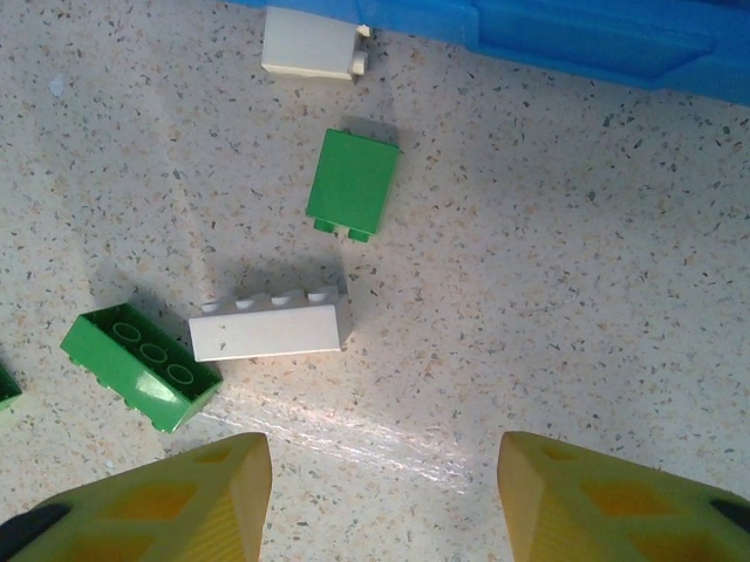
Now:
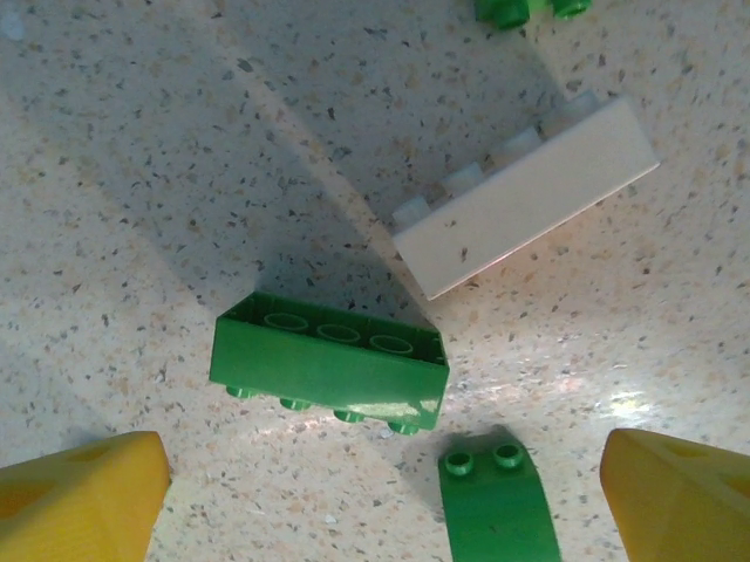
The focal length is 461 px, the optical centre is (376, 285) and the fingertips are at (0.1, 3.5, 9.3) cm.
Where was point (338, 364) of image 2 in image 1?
[136, 376]
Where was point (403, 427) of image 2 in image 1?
[163, 430]
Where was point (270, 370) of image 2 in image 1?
[96, 360]
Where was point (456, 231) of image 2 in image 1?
[223, 332]
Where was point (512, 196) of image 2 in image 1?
[258, 328]
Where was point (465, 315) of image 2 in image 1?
[242, 377]
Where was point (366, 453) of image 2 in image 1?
[149, 432]
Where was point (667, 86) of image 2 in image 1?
[404, 303]
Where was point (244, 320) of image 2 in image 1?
[95, 323]
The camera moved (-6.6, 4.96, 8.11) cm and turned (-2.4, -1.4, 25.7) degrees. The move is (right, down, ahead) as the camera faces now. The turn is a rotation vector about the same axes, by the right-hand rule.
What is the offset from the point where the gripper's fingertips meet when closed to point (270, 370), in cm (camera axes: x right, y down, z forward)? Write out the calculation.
In image 1: (96, 360)
Lens distortion: small
With the camera's turn undone = (96, 360) rotated by (2.4, 1.4, -25.7) degrees = (168, 449)
Shift in x = 168 - 270 = -102 px
Pixels from centre = 168 - 376 = -208 px
Depth = (focal length · move right - pixels from centre · move ahead) / shift = (461 · (-6.6) - (-208) · 8.11) / (-102) = (-3042.6 - (-1686.88)) / (-102) = -1355.72 / (-102) = 13.3 cm
Right of the camera = (x - centre x) · depth / focal length = (270 - 376) · 13.3 / 461 = -3.1 cm
Down from the camera = (y - centre y) · depth / focal length = (370 - 285) · 13.3 / 461 = 2.5 cm
From the fingertips = (right, down, depth) - fingertips = (-3.1, 2.5, 13.3) - (0.1, 3.5, 9.3) = (-3.2, -1.0, 4.0) cm
Would closing now pinch that exact spot? no
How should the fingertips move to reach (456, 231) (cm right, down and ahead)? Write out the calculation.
In image 1: (223, 332)
Lens distortion: small
With the camera's turn undone = (223, 332) rotated by (2.4, 1.4, -25.7) degrees = (267, 371)
Shift in x = 267 - 456 = -189 px
Pixels from centre = 267 - 376 = -109 px
Depth = (focal length · move right - pixels from centre · move ahead) / shift = (461 · (-6.6) - (-109) · 8.11) / (-189) = (-3042.6 - (-883.99)) / (-189) = -2158.61 / (-189) = 11.4 cm
Right of the camera = (x - centre x) · depth / focal length = (456 - 376) · 11.4 / 461 = 2.0 cm
Down from the camera = (y - centre y) · depth / focal length = (231 - 285) · 11.4 / 461 = -1.3 cm
From the fingertips = (right, down, depth) - fingertips = (2.0, -1.3, 11.4) - (0.1, 3.5, 9.3) = (1.9, -4.8, 2.1) cm
Would closing now pinch that exact spot? no
